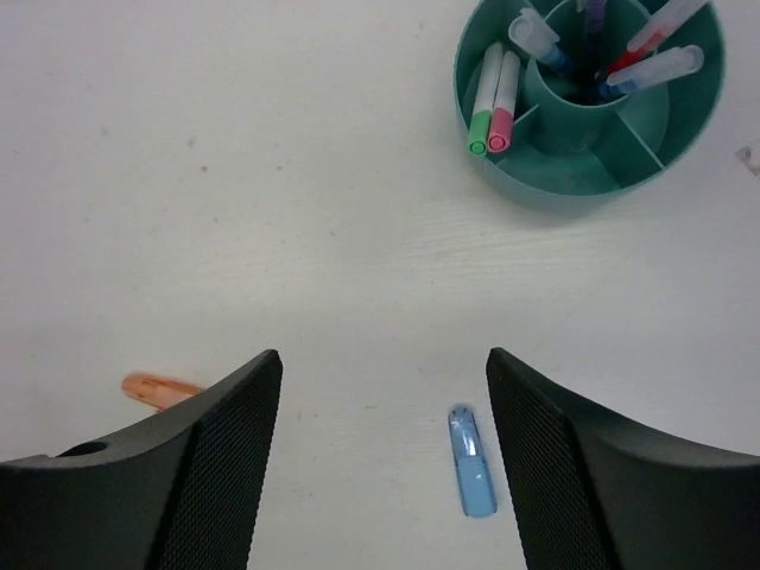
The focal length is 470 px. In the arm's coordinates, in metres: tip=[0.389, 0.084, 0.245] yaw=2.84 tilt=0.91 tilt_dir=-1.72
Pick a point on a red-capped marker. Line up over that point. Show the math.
Red-capped marker: at (501, 124)
Going straight down, the gripper lands at: (443, 319)
Offset right in the picture ≈ 0.041 m
Offset up in the picture ≈ 0.113 m
Picture right, in the arm's axes = (cos(yaw), sin(yaw)) = (cos(2.84), sin(2.84)) = (-0.955, 0.297)
Picture up, in the arm's axes = (-sin(yaw), cos(yaw)) = (-0.297, -0.955)
Move = offset right · picture right + offset up · picture up = 0.041 · (-0.955, 0.297) + 0.113 · (-0.297, -0.955) = (-0.073, -0.096) m
New position = tip + move = (0.389, 0.084) + (-0.073, -0.096) = (0.316, -0.012) m
Length of the move = √((-0.073)² + (-0.096)²) = 0.121 m
Lined up before moving (within 0.02 m)? 0.121 ≥ 0.02, so no
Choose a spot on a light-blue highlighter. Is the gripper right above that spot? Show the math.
Light-blue highlighter: at (474, 476)
Going straight down, the gripper lands at: (443, 319)
Offset right in the picture ≈ 0.023 m
Offset up in the picture ≈ -0.123 m
Picture right, in the arm's axes = (cos(yaw), sin(yaw)) = (cos(2.84), sin(2.84)) = (-0.955, 0.297)
Picture up, in the arm's axes = (-sin(yaw), cos(yaw)) = (-0.297, -0.955)
Move = offset right · picture right + offset up · picture up = 0.023 · (-0.955, 0.297) + (-0.123) · (-0.297, -0.955) = (0.015, 0.124) m
New position = tip + move = (0.389, 0.084) + (0.015, 0.124) = (0.404, 0.208) m
Length of the move = √(0.015² + 0.124²) = 0.125 m
Lined up (within 0.02 m)? 0.125 ≥ 0.02, so no
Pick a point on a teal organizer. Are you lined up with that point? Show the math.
Teal organizer: at (558, 183)
Going straight down, the gripper lands at: (443, 319)
Offset right in the picture ≈ 0.085 m
Offset up in the picture ≈ 0.100 m
Picture right, in the arm's axes = (cos(yaw), sin(yaw)) = (cos(2.84), sin(2.84)) = (-0.955, 0.297)
Picture up, in the arm's axes = (-sin(yaw), cos(yaw)) = (-0.297, -0.955)
Move = offset right · picture right + offset up · picture up = 0.085 · (-0.955, 0.297) + 0.100 · (-0.297, -0.955) = (-0.111, -0.070) m
New position = tip + move = (0.389, 0.084) + (-0.111, -0.070) = (0.278, 0.014) m
Length of the move = √((-0.111)² + (-0.070)²) = 0.131 m
Lined up (within 0.02 m)? 0.131 ≥ 0.02, so no
